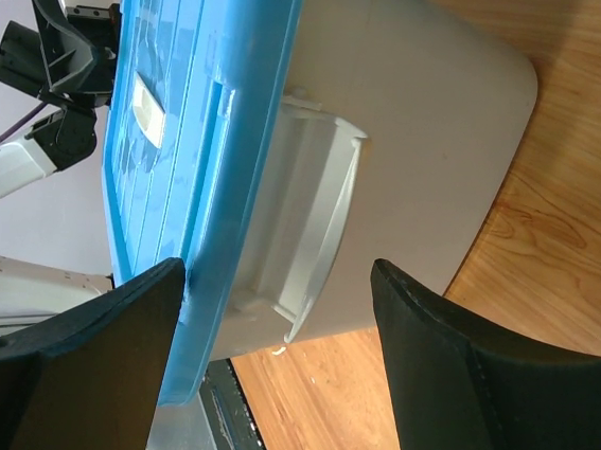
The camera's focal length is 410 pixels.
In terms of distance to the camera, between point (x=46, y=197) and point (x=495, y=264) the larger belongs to point (x=46, y=197).
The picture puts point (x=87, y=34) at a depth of 44.0cm.
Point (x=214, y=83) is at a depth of 12.8cm.
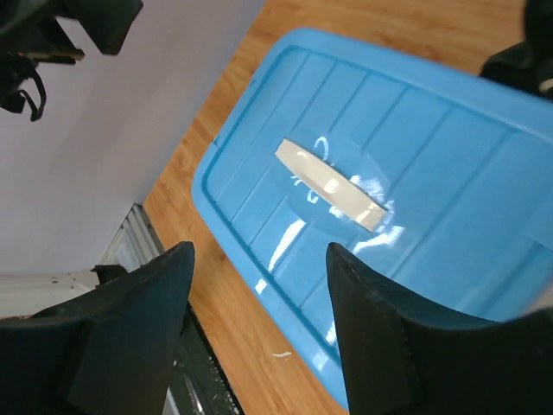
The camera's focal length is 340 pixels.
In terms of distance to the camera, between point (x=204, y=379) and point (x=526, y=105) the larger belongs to point (x=204, y=379).
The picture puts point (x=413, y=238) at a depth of 23.1cm.
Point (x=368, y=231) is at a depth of 25.4cm.
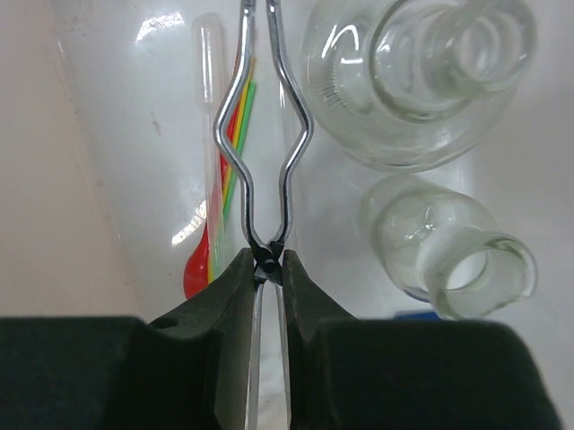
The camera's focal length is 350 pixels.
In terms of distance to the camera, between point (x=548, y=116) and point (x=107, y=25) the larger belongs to point (x=548, y=116).
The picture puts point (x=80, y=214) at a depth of 17.9cm.
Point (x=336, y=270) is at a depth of 19.6cm.
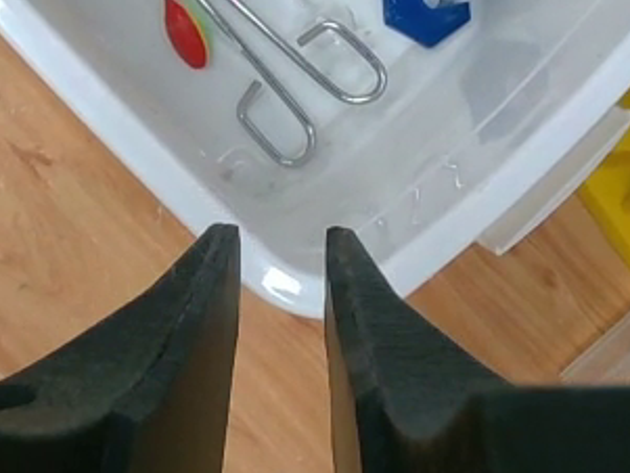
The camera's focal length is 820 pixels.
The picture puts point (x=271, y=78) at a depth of 43.5cm.
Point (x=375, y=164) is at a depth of 42.2cm.
